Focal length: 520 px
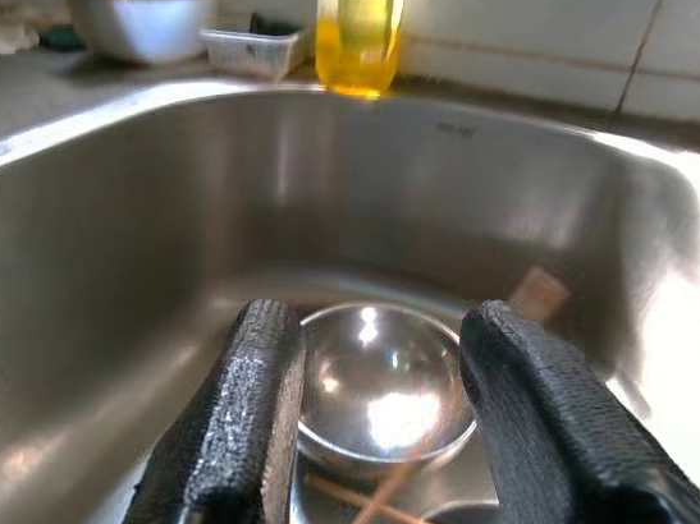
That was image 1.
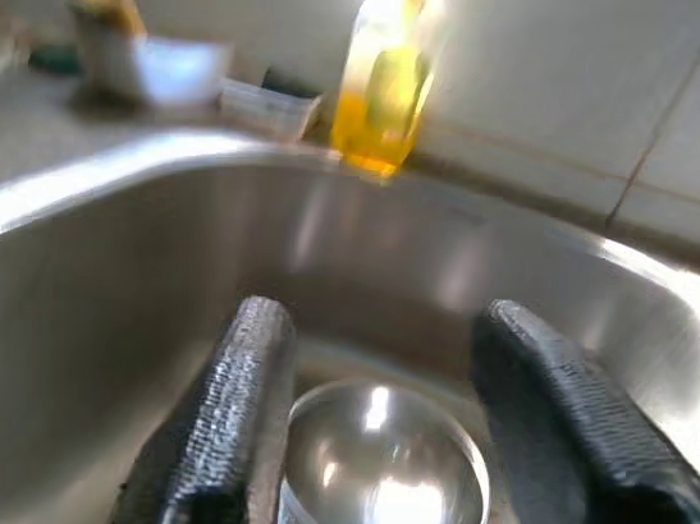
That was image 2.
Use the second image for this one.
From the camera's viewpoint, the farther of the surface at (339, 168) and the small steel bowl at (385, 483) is the surface at (339, 168).
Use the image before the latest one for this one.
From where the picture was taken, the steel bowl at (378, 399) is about 374 mm away.
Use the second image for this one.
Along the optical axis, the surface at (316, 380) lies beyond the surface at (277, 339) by 370 mm.
